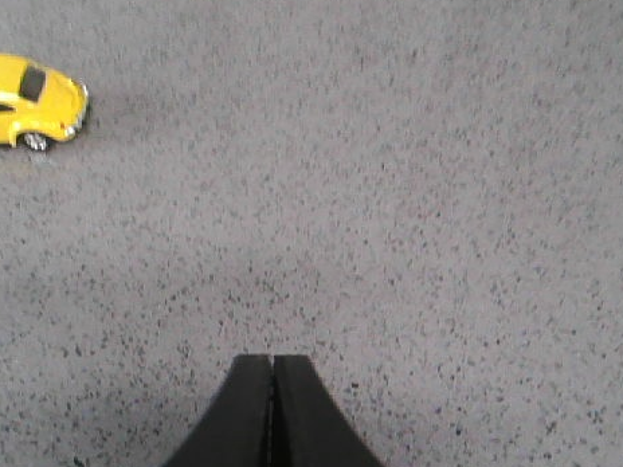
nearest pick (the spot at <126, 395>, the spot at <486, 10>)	the spot at <126, 395>
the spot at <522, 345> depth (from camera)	0.296 m
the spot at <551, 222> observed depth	0.334 m
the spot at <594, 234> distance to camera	0.331 m
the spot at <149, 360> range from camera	0.288 m
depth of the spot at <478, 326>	0.301 m
